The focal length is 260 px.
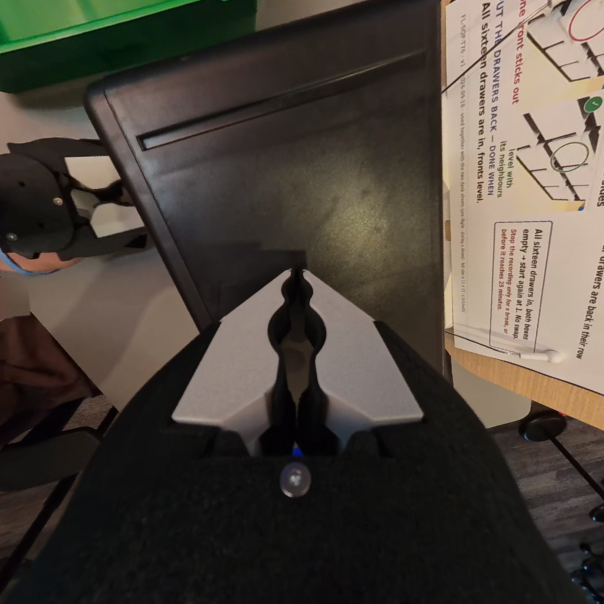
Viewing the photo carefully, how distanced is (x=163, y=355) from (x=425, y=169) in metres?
0.438

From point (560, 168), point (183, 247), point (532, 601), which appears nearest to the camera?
point (532, 601)

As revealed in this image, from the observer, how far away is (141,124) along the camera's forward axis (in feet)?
0.379

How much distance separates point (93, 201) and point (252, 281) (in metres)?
0.193

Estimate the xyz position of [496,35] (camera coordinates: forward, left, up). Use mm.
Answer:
(157, -118, 162)

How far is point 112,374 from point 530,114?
0.582 m

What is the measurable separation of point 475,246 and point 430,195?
11.6cm

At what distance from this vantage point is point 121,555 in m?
0.041

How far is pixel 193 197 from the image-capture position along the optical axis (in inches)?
5.13

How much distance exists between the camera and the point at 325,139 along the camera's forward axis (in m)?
0.125

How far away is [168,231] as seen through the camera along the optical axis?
0.447ft

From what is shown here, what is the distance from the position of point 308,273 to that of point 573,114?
18.2 cm

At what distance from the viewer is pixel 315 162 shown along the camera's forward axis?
5.08 inches

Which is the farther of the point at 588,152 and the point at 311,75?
the point at 588,152

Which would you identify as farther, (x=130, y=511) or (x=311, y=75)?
(x=311, y=75)

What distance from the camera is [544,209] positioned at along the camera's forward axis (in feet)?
0.591

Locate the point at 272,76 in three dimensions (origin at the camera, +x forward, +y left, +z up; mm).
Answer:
(113, 13, 99)

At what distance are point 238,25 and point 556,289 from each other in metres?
0.350

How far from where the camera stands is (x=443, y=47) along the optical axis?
0.177 metres

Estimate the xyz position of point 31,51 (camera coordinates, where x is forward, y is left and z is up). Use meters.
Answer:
(0.190, 0.202, 0.187)

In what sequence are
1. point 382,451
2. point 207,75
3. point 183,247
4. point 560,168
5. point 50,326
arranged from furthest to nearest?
point 50,326 → point 560,168 → point 183,247 → point 207,75 → point 382,451

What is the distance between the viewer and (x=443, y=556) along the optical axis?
0.041 metres

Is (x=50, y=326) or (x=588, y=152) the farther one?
(x=50, y=326)
